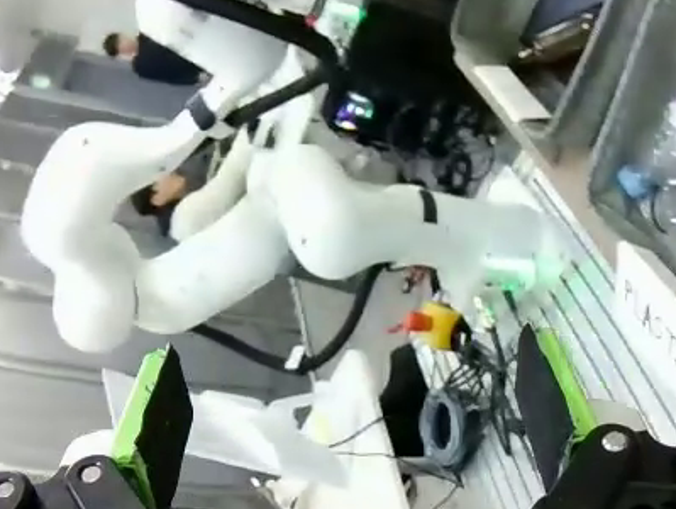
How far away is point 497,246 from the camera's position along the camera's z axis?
2.874 feet

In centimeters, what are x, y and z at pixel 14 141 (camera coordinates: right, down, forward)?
(-224.8, -75.3, 384.7)

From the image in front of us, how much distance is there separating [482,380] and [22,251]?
3.023 metres

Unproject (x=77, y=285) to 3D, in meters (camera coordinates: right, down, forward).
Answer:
(-0.321, 0.042, 0.718)

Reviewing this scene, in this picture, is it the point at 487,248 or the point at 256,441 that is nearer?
the point at 487,248

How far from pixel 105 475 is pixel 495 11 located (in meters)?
0.805

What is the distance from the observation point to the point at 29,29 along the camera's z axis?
4.832 m

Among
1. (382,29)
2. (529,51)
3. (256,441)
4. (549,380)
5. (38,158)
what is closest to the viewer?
(549,380)

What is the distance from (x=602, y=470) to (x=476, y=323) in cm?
89.2

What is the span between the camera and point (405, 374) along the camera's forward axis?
144.8cm

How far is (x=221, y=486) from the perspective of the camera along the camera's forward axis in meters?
2.435

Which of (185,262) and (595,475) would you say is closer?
(595,475)

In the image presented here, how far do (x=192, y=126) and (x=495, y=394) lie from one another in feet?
1.937

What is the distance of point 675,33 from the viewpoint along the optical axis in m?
0.460

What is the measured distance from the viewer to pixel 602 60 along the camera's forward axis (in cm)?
53.4

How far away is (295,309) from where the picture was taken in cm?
375.7

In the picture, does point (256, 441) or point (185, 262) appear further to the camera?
point (256, 441)

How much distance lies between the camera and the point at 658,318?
17.85 inches

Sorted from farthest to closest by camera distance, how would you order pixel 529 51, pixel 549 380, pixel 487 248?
pixel 487 248 > pixel 529 51 > pixel 549 380

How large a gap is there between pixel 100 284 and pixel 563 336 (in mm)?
618

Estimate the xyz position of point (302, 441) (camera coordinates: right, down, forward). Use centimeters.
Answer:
(-6.0, 32.0, 102.6)

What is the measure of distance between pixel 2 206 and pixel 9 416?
1438 millimetres

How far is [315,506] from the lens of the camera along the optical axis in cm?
121.8
